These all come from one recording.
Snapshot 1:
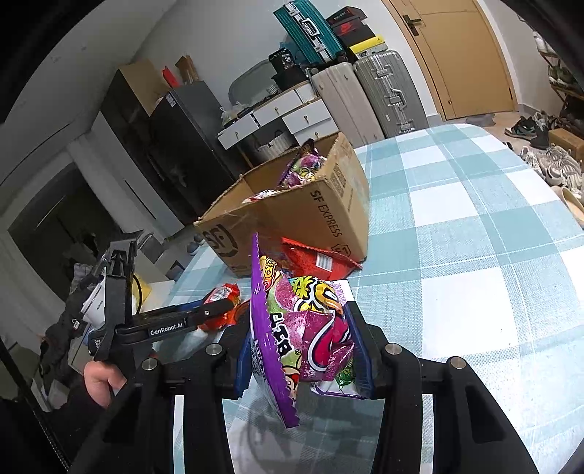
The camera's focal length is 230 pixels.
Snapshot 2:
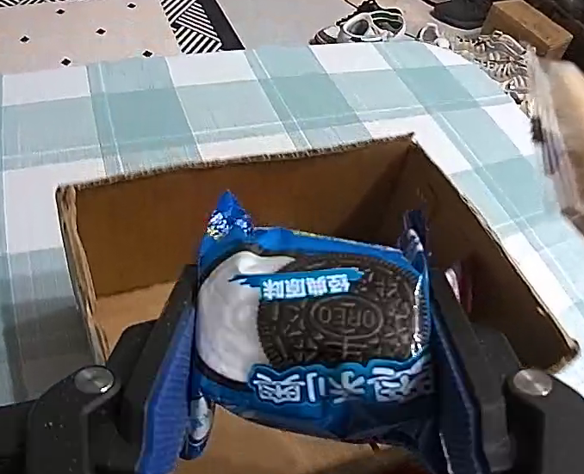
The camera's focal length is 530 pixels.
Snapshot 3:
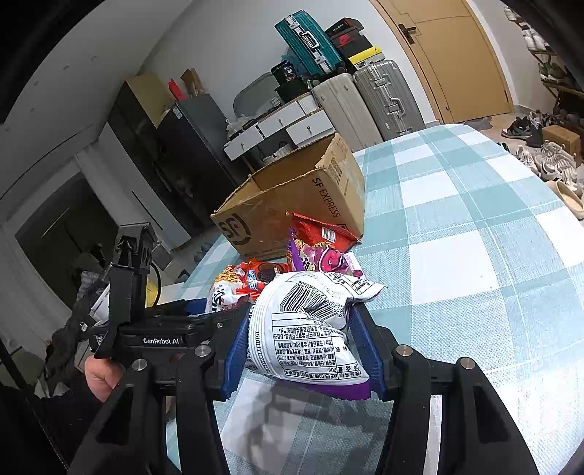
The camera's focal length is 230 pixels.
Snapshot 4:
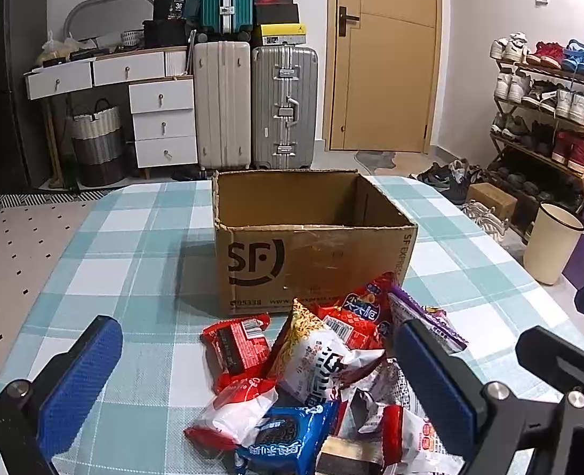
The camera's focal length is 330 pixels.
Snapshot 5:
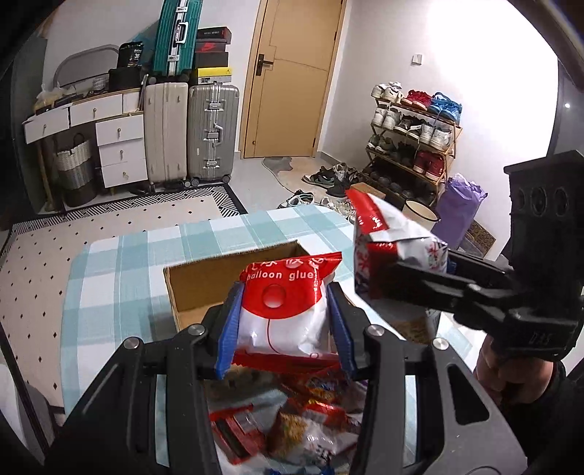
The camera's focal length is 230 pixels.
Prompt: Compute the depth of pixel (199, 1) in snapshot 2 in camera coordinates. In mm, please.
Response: 1478

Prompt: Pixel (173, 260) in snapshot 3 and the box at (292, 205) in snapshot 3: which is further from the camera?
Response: pixel (173, 260) in snapshot 3

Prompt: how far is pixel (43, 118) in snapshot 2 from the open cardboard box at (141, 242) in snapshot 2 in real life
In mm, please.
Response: 197

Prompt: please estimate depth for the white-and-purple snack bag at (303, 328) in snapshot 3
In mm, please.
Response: 94

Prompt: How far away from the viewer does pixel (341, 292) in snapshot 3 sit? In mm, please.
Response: 109

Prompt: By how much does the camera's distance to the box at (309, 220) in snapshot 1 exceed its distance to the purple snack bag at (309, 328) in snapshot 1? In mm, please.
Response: 116

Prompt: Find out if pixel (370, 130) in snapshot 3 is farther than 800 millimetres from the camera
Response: Yes.

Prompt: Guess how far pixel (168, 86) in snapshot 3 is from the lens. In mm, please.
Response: 1814

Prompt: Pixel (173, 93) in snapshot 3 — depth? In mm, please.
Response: 1691

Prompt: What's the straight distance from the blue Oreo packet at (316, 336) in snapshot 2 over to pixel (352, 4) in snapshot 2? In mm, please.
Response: 1748

